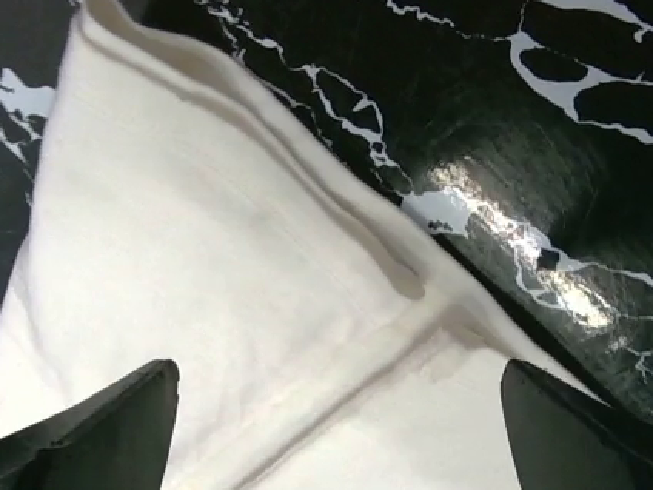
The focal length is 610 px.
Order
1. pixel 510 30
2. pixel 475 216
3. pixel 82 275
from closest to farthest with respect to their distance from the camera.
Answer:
pixel 510 30 → pixel 475 216 → pixel 82 275

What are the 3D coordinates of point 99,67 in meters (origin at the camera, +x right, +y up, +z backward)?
(-0.066, 0.051, -0.181)

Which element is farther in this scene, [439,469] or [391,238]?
[439,469]

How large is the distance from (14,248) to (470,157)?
20.2 cm

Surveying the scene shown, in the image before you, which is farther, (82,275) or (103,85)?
(82,275)

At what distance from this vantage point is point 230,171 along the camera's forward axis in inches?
7.33

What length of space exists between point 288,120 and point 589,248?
0.086 metres

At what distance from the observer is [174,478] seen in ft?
1.000

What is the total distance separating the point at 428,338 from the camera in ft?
0.606

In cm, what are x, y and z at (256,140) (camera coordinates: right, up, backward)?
(-2.0, 3.0, -17.7)

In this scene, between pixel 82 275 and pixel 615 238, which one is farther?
pixel 82 275

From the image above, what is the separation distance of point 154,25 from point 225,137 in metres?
0.035

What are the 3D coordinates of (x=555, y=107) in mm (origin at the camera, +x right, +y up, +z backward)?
(52, 31, -139)

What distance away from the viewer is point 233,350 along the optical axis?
0.231m

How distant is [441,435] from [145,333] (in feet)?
0.415

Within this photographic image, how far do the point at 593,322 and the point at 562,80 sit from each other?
0.067 meters

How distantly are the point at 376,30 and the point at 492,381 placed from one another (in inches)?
4.22

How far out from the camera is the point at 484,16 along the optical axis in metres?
0.136

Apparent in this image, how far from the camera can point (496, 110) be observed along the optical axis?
0.145 meters

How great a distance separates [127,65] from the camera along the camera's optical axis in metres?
0.178

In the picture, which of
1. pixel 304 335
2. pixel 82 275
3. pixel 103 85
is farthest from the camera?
pixel 82 275

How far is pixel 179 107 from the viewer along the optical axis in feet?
0.598

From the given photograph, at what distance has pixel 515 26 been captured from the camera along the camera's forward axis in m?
0.134
